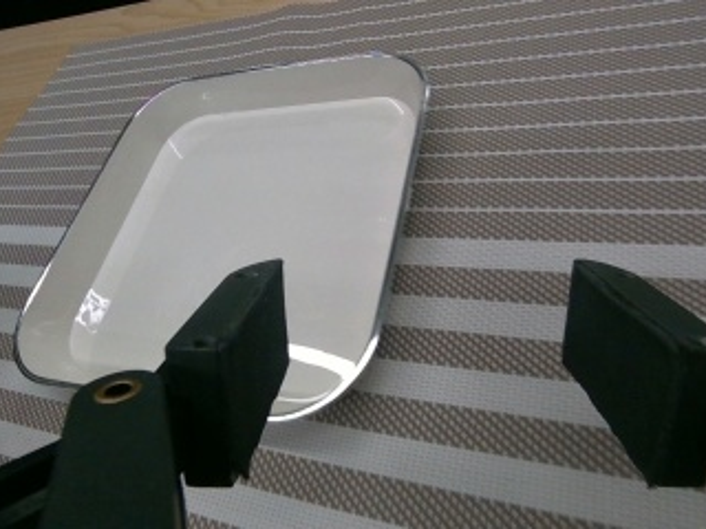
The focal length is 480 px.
In this image, which is closer: the surface at (574, 474) or the surface at (347, 186)?
The surface at (574, 474)
For this image, determine the depth of the tray at (241, 199). Give it in cm. Roughly is fine.
Roughly 21 centimetres
Straight-line distance, the tray at (241, 199) to the surface at (574, 474), in cm? Roughly is fine.
Roughly 16 centimetres
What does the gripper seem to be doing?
Reaching toward a tray
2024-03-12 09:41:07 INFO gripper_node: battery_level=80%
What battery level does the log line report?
80%
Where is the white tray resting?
On the striped placemat
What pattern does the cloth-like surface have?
It has light stripes alternating with woven grey-brown bands.
Say the depth of the surface at (294, 404). Give it in cm. Roughly is fine.
Roughly 15 centimetres
